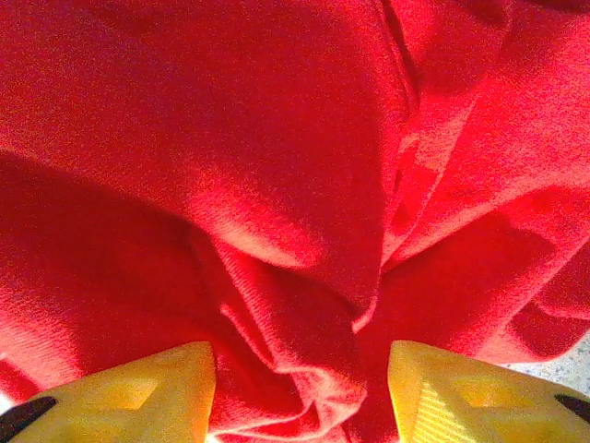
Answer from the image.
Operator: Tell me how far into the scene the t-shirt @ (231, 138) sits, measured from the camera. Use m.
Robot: 0.081 meters.
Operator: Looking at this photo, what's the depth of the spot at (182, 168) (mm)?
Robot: 77 millimeters.
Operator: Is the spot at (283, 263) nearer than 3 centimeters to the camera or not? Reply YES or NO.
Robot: NO.
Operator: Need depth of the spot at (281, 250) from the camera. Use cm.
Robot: 8.3 centimeters.
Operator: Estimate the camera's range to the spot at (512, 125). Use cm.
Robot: 10.0 centimeters.
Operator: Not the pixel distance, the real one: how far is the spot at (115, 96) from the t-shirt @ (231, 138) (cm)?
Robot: 2.5 centimeters.
